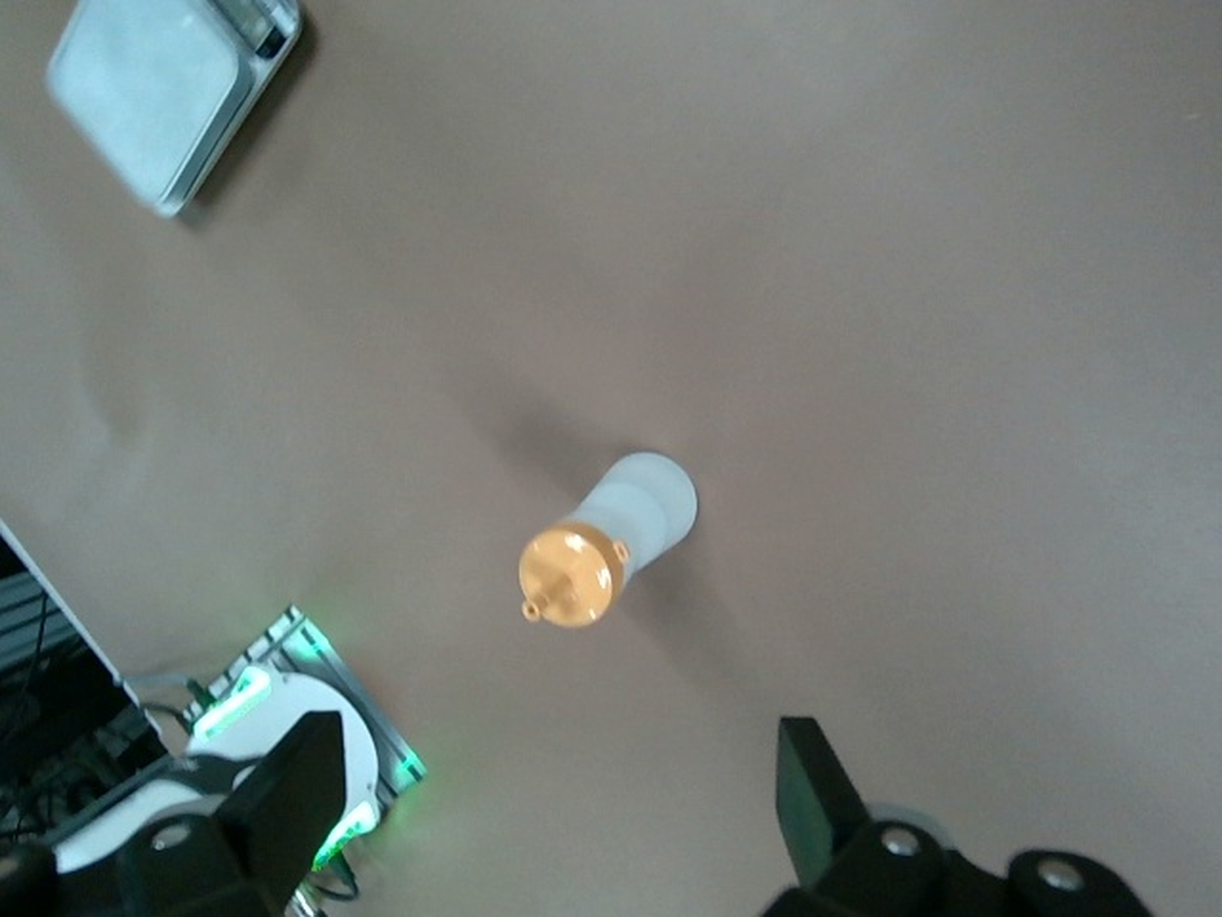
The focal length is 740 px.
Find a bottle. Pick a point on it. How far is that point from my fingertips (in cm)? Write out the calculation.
Where the fingertips would meet: at (566, 731), depth ≈ 16.4 cm
Bottle: at (608, 547), depth ≈ 38.8 cm
Ahead = object depth - fingertip depth = 38.8 - 16.4 = 22.4 cm
Right of the fingertips ≈ 0.7 cm
Down from the fingertips ≈ -1.5 cm
Distance = √(ahead² + right² + down²) = √(22.4² + 0.7² + (-1.5)²) = 22.5 cm
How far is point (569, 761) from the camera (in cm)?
60.9
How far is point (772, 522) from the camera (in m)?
0.51
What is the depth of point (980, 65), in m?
0.41
